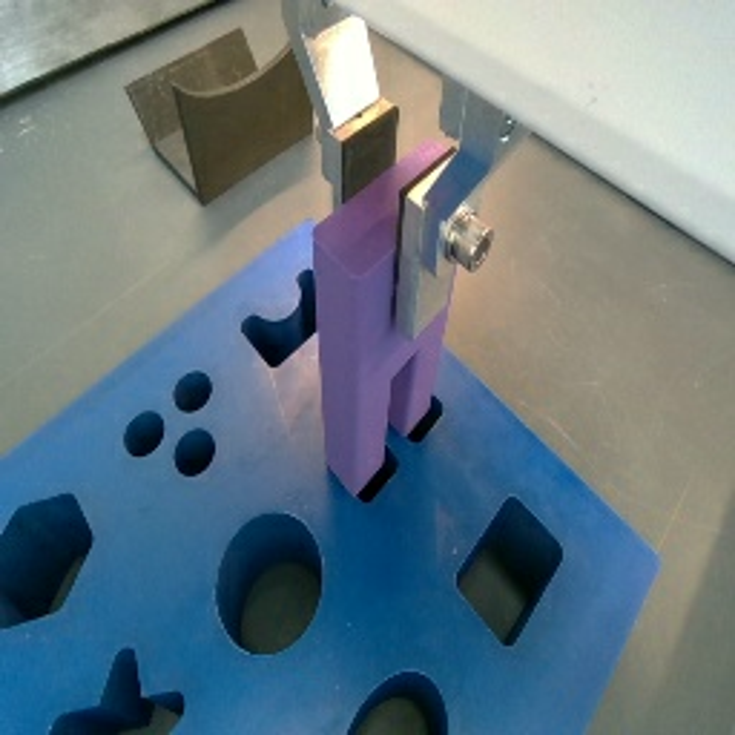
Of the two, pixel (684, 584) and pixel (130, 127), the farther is pixel (130, 127).
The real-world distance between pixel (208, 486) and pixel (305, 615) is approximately 0.070 metres.
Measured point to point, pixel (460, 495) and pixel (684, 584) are 0.136 metres apart.
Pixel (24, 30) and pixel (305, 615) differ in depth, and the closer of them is pixel (305, 615).
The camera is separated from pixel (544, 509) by 0.197 metres.
